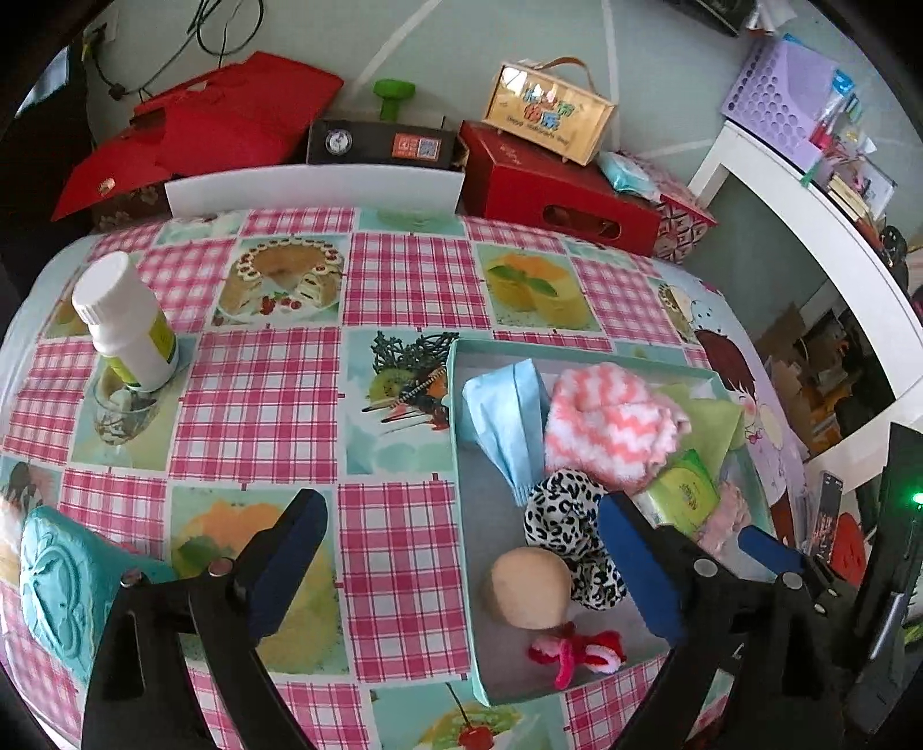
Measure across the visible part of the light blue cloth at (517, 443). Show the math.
Physical size ≈ 7.0 cm
Edge pixels: (491, 371), (533, 486)
Size in the image = √((533 − 491)² + (486 − 371)²) = 122 px
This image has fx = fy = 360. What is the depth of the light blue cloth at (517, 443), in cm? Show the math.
Distance = focal length × physical size ÷ size in the image = 360 × 7.0 ÷ 122 = 20.7 cm
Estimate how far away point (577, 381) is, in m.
0.20
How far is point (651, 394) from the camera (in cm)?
19.7
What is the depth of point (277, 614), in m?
0.07
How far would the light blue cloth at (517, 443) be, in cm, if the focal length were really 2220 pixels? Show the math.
Distance = focal length × physical size ÷ size in the image = 2220 × 7.0 ÷ 122 = 127.4 cm
